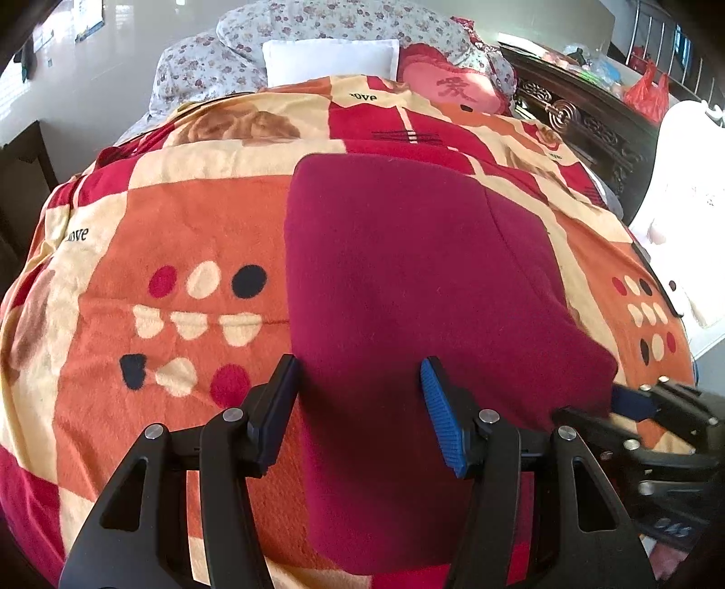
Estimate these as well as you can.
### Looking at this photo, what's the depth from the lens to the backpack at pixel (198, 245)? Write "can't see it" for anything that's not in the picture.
can't see it

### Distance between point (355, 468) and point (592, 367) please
136 mm.

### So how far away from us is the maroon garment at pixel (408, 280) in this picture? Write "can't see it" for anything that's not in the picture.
141 mm.

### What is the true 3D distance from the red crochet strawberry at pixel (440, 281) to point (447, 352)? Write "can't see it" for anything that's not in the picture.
can't see it

